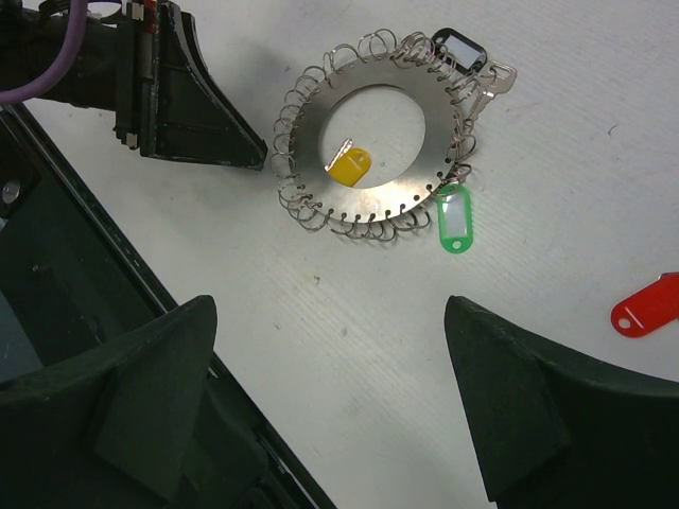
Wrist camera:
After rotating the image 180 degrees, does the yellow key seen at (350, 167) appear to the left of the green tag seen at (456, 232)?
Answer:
no
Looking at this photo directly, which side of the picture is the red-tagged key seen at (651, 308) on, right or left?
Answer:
right
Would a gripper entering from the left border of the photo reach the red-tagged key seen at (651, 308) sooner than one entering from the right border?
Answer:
no
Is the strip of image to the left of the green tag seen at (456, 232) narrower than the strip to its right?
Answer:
no
